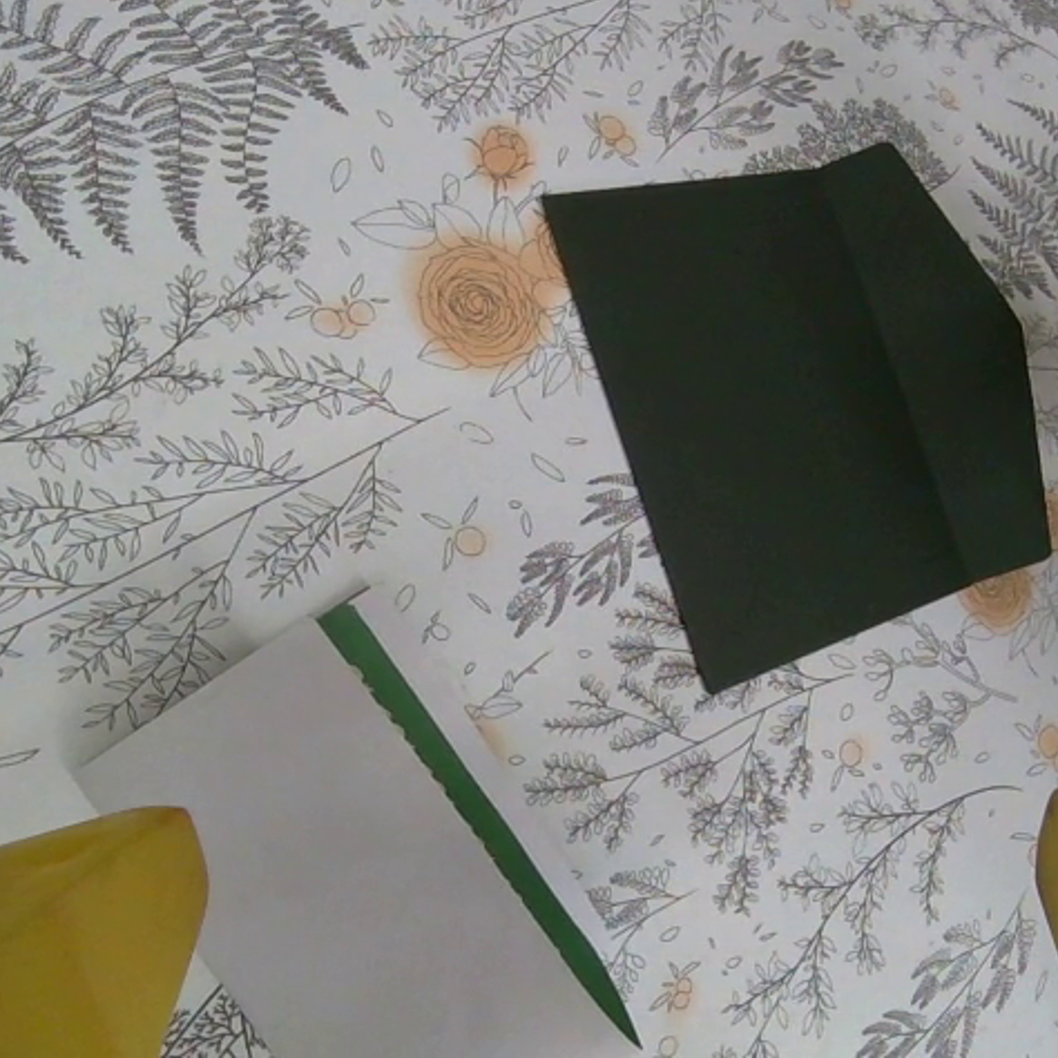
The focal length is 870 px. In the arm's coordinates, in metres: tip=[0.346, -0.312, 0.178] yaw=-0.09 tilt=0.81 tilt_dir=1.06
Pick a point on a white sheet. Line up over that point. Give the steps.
White sheet: pixel (322, 847)
Where the gripper would land: (424, 804)
Error right in the picture: about -0.019 m
Error up in the picture: about -0.010 m
Picture right, in the arm's axes = (cos(yaw), sin(yaw)) = (cos(-0.09), sin(-0.09)) = (0.996, -0.090)
Picture up, in the arm's axes = (-sin(yaw), cos(yaw)) = (0.090, 0.996)
Move = error right * picture right + error up * picture up = -0.019 * (0.996, -0.090) + (-0.010) * (0.090, 0.996) = (-0.020, -0.008) m
Target = tip + move = (0.346, -0.312) + (-0.020, -0.008) = (0.326, -0.320) m
Distance to move = sqrt((-0.020)^2 + (-0.008)^2) = 0.022 m
Lined up already (within 0.02 m)? 0.022 >= 0.02, so no
